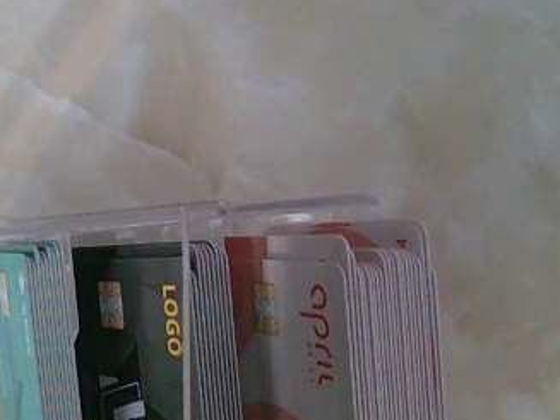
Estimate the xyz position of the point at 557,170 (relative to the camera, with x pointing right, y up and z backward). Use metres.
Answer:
(0.085, 0.012, -0.225)

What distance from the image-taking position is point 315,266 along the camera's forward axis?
129 mm

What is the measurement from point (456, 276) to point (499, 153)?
0.040m

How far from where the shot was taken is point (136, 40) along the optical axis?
0.642 ft

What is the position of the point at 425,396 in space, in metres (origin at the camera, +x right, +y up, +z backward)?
(0.027, -0.035, -0.128)

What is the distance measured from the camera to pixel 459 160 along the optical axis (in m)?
0.217

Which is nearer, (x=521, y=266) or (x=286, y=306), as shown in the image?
(x=286, y=306)

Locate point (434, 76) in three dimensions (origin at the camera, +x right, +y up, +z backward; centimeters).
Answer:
(4.6, 4.0, -21.6)

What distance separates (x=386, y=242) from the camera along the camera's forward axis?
132 mm

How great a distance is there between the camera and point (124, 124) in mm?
195

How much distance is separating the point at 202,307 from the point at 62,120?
0.084 metres

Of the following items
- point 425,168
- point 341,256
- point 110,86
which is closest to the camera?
point 341,256

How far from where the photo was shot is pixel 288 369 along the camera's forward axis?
0.139 metres

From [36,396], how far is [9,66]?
0.100 m

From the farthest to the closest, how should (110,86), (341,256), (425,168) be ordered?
(425,168) → (110,86) → (341,256)

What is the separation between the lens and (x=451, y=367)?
0.216m

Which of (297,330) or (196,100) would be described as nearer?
(297,330)

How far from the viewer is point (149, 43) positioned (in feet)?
0.645

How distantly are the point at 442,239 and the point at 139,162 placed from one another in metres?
0.095

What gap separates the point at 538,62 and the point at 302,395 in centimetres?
14.2

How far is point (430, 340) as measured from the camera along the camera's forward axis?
129 millimetres
